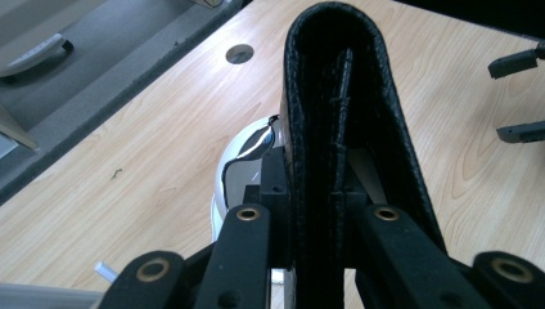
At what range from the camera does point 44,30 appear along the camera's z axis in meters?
1.038

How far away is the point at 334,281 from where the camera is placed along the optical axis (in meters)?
0.077

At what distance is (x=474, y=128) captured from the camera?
34.6cm

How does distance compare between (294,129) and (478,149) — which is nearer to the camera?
(294,129)

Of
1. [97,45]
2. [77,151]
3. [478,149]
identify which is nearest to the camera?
[478,149]

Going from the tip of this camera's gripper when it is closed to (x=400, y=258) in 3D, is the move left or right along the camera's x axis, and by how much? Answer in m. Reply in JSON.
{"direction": "right", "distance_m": 0.016}

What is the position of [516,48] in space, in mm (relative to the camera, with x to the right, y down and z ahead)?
(352, -154, 401)

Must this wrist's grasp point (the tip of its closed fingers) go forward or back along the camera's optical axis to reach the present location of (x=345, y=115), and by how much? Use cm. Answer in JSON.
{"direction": "back", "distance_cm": 3.0}

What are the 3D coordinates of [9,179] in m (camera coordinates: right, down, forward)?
(-1.072, 0.101, 1.129)

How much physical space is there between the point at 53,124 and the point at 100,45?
0.517 meters

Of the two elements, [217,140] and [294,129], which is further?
[217,140]

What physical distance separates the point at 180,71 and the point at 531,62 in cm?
47.1

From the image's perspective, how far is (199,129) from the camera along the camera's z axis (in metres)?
0.406

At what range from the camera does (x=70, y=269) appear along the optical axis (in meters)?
0.328

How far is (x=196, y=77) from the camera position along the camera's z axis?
0.461 metres

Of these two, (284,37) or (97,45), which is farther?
(97,45)

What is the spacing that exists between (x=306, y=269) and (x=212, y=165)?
310 millimetres

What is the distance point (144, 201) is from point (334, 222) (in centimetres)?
33.9

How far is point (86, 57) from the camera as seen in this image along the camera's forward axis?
1.475m

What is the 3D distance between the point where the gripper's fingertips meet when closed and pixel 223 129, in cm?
30.1

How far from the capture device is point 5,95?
1412 millimetres

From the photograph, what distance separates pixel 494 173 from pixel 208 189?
337mm

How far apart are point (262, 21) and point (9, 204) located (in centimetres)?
48.5

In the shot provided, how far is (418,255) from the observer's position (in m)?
0.057

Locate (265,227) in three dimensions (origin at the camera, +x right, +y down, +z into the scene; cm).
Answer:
(-0.2, 1.8, 6.8)

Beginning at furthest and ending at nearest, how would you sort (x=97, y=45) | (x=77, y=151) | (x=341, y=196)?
(x=97, y=45), (x=77, y=151), (x=341, y=196)

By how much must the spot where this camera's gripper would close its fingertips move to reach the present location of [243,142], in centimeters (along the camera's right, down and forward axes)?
(-3.5, -1.8, 12.9)
